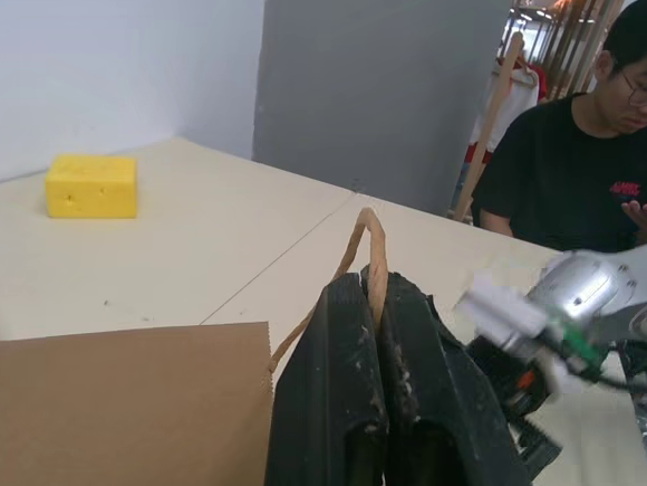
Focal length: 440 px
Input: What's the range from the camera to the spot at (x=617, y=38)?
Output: 816 mm.
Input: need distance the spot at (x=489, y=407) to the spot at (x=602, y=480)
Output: 351 mm.
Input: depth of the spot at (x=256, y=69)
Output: 930 mm.
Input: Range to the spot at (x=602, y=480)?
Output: 316 mm.
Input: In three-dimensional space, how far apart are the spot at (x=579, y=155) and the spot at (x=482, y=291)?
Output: 815 mm.
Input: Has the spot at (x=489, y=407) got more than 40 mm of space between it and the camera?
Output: Yes.
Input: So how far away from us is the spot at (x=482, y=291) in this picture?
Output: 228 mm.
